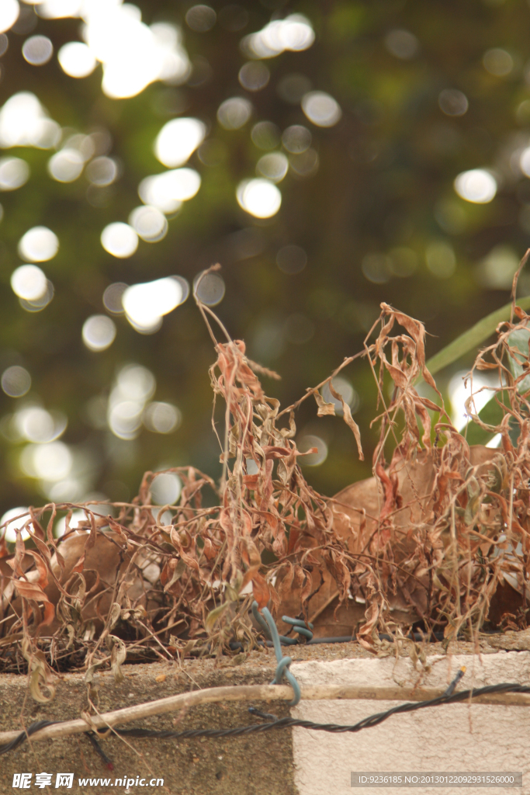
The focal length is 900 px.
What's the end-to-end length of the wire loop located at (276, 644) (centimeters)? 7.0
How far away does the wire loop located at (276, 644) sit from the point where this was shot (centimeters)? 57.3
